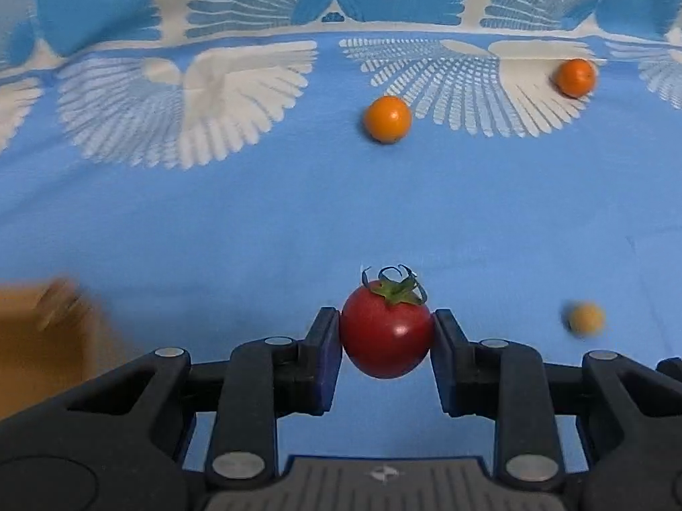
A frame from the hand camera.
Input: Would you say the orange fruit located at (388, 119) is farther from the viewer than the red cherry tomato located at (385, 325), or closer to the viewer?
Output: farther
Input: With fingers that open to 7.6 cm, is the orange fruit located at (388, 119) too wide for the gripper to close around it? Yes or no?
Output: No
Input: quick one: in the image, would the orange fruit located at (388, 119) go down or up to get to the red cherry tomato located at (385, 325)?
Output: down
